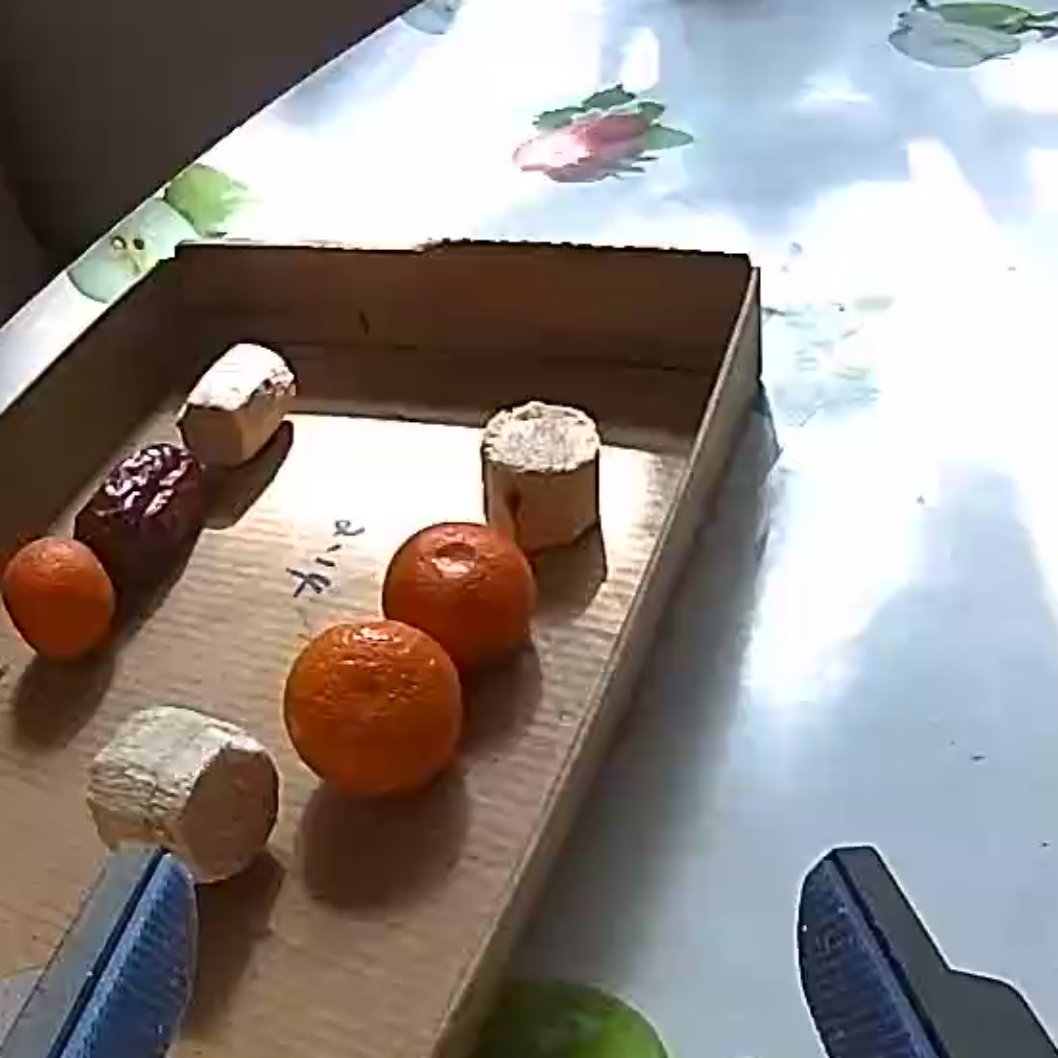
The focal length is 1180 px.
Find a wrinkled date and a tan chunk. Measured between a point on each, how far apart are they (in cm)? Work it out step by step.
Wrinkled date: pixel (150, 498), depth ≈ 30.6 cm
Tan chunk: pixel (534, 454), depth ≈ 27.6 cm
Gap in the image plane ≈ 10.1 cm
Depth gap = 30.6 - 27.6 = 3.0 cm
Total distance = √(gap in the image plane² + depth gap²) = √(10.1² + 3.0²) = 10.5 cm
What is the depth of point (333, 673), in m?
0.228
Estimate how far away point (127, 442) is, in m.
0.368
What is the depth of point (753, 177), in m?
0.404
